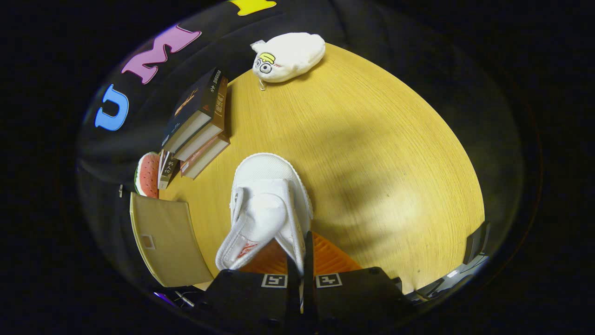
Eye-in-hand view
I want the one farther from the camera, the desk at 372,163 or the books at 200,125.
I'd go with the books.
Along the optical axis, what's the offset from the spot at 203,113 to the spot at 174,169? Use inches.
Depth difference is 8.4 inches.
Check if the spot at 346,223 is closer to camera than the spot at 214,107. Reply YES or NO.
YES
How far away does the white shoe at 267,209 sit from the point where this was shot? Use inches.
5.4 inches or so.
What's the distance to the spot at 338,105 from the camera position? Use inches.
Around 9.0 inches.
Estimate how far from the lens the spot at 386,267 is. Use inches.
5.3 inches.
distance from camera to the spot at 404,144? Use inches.
About 6.7 inches.
